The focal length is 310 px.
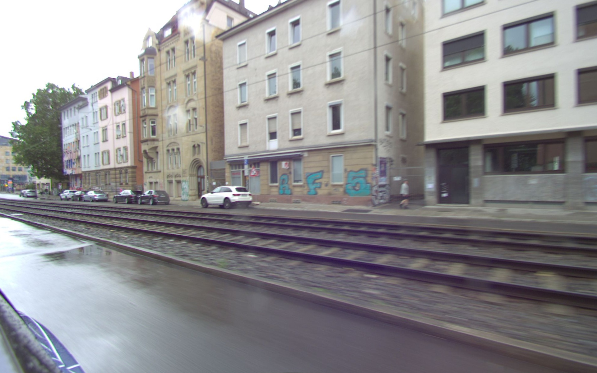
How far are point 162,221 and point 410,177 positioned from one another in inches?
599

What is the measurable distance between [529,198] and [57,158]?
80350 mm

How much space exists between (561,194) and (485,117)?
5.12 meters

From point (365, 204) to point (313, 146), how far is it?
18.4ft

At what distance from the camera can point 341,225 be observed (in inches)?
435

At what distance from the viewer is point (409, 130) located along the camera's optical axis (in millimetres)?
24767

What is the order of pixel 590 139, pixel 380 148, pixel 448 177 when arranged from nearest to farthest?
1. pixel 590 139
2. pixel 448 177
3. pixel 380 148

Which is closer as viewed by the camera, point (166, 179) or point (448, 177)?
point (448, 177)

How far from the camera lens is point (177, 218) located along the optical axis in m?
14.7

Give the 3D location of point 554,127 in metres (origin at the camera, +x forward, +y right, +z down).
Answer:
(15.26, 12.80, -2.78)

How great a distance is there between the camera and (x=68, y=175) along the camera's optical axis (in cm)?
6219

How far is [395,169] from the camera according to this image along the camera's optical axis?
2111 cm

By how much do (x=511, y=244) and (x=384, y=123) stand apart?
1529cm

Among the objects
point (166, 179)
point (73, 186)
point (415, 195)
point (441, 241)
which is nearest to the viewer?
point (441, 241)

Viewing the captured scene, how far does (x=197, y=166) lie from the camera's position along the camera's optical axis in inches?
1251

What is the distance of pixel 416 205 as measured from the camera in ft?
65.9

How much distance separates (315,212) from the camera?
64.4ft

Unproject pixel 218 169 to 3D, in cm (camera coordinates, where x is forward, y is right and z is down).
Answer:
(2959, -719, -150)

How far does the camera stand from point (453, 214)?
15.2m

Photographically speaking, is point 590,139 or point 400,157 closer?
point 590,139

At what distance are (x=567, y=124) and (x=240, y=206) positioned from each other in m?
19.1

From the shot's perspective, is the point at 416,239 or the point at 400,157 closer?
the point at 416,239

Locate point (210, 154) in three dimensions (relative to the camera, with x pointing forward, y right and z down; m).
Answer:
(30.70, -8.23, -2.94)
